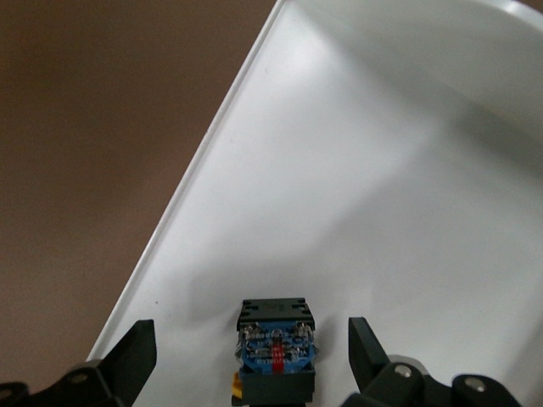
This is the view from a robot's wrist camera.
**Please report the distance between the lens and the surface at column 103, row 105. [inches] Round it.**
Approximately 12 inches.

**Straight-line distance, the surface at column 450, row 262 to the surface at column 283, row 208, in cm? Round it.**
Somewhere around 10 centimeters.

